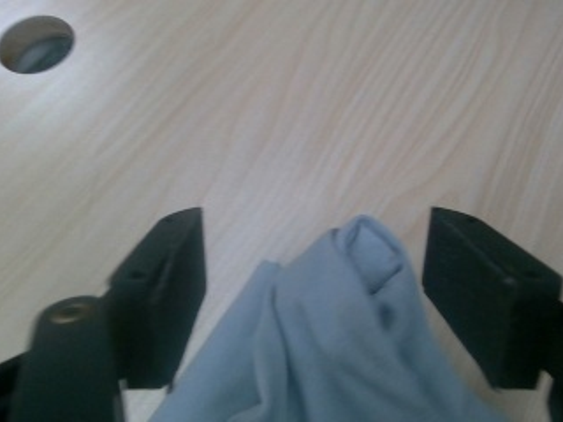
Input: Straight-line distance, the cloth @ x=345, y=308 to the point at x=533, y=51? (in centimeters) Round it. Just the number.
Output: 23
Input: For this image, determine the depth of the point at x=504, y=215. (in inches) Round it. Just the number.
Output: 8
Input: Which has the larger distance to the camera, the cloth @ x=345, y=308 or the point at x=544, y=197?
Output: point at x=544, y=197
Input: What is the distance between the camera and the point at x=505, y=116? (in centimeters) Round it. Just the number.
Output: 24
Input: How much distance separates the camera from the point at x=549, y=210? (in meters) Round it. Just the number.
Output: 0.22
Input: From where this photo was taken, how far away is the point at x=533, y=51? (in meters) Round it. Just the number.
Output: 0.26
